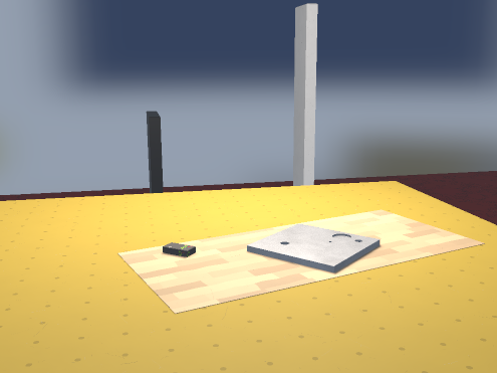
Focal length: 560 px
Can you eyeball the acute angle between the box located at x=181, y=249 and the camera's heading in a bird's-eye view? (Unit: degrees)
62 degrees

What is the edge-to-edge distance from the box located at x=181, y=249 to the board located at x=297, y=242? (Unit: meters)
0.094 metres

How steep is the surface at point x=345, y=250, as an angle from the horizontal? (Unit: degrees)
0 degrees

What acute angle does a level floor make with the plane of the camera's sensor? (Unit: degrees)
78 degrees

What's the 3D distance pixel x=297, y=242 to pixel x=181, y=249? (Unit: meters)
0.216 metres

